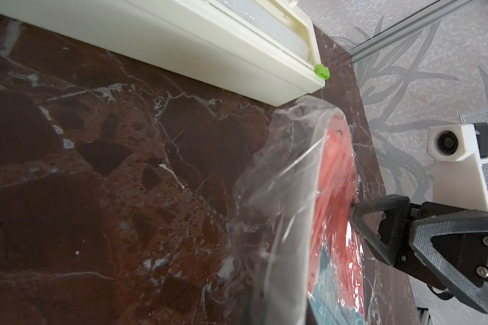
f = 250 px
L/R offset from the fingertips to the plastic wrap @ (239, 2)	Left by 3.2 cm.
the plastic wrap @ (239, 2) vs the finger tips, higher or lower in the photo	Higher.
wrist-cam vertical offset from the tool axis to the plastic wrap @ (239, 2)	Up by 10.1 cm.
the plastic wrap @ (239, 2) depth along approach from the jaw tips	18.5 cm.
